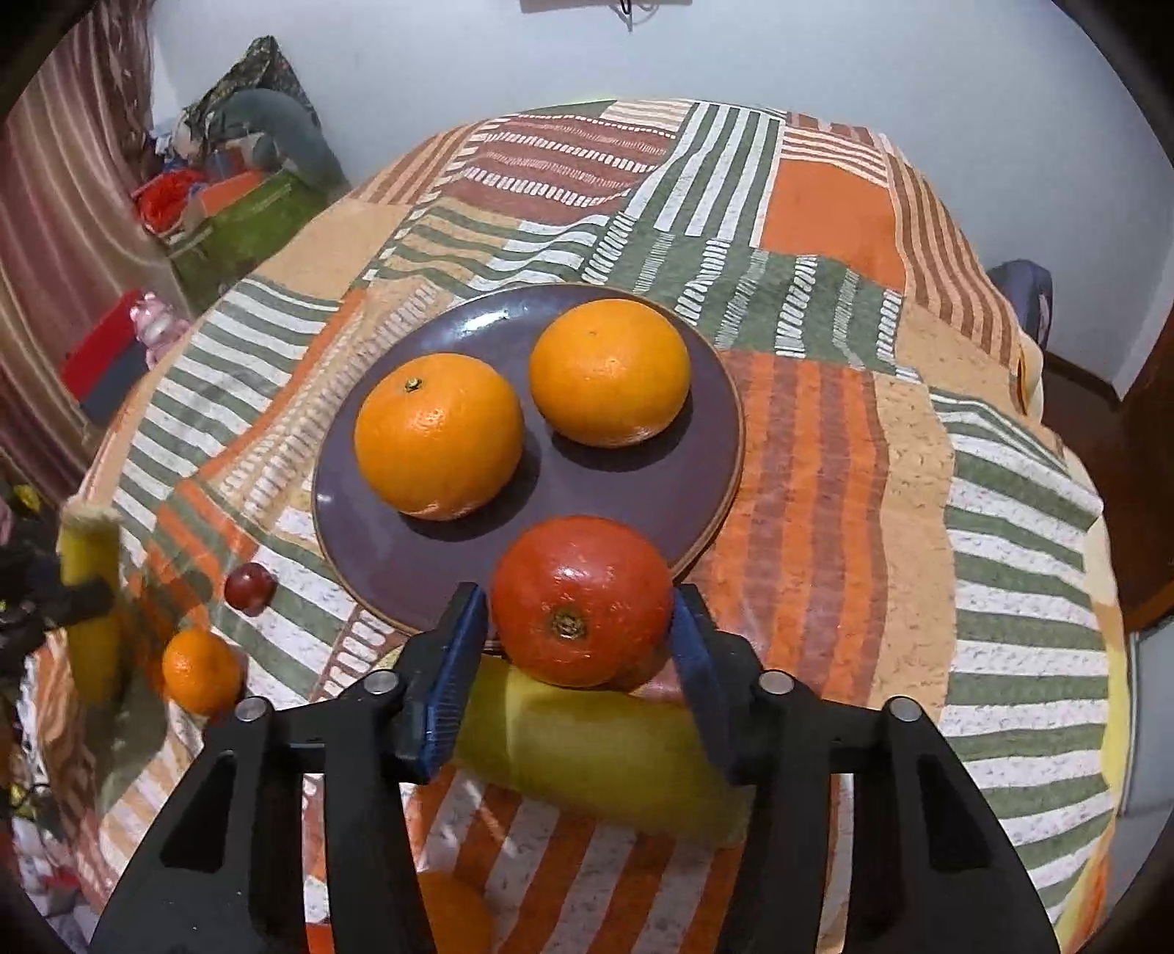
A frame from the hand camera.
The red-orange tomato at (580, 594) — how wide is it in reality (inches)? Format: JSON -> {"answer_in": 1.7}
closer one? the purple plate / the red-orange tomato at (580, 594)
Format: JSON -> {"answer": "red-orange tomato"}
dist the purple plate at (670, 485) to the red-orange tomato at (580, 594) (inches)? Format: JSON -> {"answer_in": 3.2}
